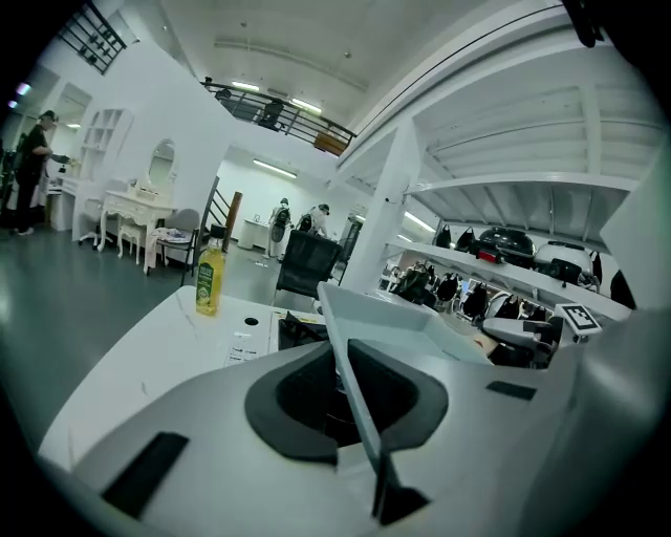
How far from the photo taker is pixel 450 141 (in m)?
1.34

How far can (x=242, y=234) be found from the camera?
3.52 meters

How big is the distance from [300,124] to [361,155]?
1979 mm

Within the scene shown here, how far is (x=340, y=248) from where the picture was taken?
4.608 ft

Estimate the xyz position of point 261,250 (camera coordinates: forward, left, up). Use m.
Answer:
(3.940, 1.998, 0.425)

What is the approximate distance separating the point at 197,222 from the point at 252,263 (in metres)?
1.50

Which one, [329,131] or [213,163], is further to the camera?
[329,131]

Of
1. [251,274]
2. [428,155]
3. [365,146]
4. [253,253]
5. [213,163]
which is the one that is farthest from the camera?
[253,253]

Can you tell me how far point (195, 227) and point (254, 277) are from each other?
1.18m

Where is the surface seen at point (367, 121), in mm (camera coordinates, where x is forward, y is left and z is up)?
(2680, -652, 3137)

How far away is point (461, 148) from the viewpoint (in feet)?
4.43

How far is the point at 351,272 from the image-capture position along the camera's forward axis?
1.35 meters

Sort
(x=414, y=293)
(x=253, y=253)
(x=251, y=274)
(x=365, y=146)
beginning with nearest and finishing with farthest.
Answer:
(x=414, y=293) → (x=365, y=146) → (x=251, y=274) → (x=253, y=253)

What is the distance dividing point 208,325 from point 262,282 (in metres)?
2.28

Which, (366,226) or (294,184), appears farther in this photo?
(294,184)

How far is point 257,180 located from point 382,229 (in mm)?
3796

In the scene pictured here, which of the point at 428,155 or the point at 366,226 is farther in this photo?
the point at 428,155

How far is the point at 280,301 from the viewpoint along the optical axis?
2.04 meters

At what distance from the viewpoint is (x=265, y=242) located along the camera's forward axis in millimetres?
3921

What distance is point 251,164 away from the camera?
130.49 inches

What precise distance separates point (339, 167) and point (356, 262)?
9.464 ft

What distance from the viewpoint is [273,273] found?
291.4 centimetres

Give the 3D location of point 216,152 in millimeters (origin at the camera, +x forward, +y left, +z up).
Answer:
(1439, 1510, 1424)
